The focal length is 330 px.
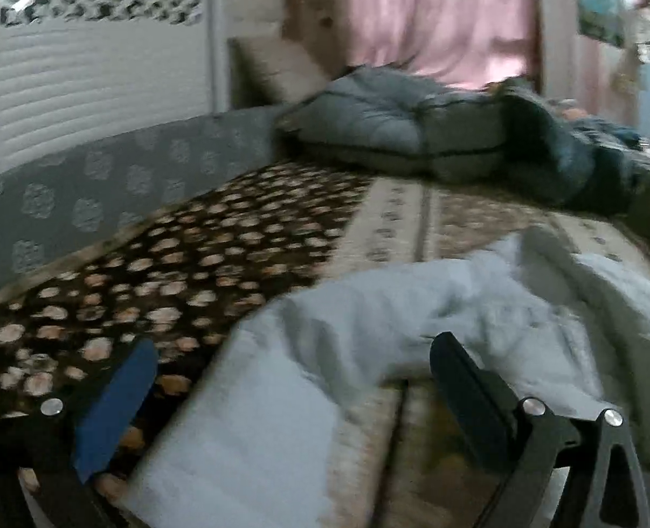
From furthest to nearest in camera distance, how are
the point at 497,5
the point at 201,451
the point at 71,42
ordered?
the point at 497,5
the point at 71,42
the point at 201,451

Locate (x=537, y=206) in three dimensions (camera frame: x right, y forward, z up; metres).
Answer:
(0.697, 0.915, 0.173)

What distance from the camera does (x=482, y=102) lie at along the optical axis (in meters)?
1.036

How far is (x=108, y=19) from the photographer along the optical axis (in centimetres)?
67.2

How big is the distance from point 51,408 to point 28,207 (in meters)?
0.677

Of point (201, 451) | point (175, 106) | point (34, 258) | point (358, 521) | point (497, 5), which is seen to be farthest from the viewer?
point (497, 5)

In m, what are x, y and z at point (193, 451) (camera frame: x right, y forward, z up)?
(-0.080, 0.177, -0.122)

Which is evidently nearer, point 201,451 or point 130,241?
point 201,451

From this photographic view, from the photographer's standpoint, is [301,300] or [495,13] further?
[495,13]

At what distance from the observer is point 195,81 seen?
3.804 feet

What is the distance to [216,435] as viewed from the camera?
0.647 feet

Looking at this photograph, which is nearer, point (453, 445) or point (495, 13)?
point (453, 445)

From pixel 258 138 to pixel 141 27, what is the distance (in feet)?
2.100

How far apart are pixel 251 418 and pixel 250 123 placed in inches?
45.76

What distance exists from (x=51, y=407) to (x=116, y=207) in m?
0.769

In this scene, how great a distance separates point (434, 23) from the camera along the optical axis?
1514 millimetres

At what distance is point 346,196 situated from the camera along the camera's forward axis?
94.1 cm

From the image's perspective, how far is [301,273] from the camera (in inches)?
23.44

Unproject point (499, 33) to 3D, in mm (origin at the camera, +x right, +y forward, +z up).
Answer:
(1154, 1512, 1411)

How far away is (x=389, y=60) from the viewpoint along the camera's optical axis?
1.738 m

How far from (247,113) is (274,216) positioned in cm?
58.9

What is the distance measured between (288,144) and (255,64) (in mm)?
593

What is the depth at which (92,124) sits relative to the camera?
0.780 meters
